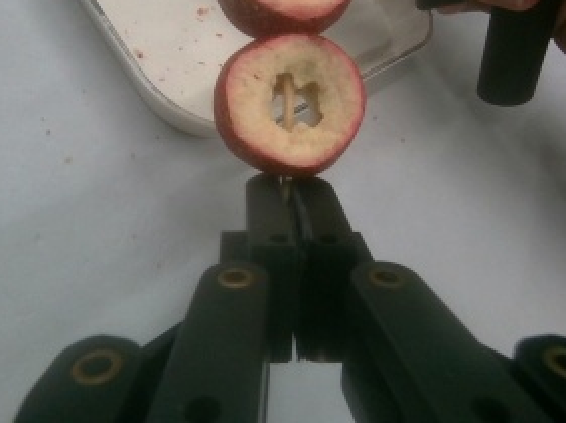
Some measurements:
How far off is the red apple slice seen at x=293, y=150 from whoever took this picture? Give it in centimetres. 9.2 cm
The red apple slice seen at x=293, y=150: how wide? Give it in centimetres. 3.2 cm
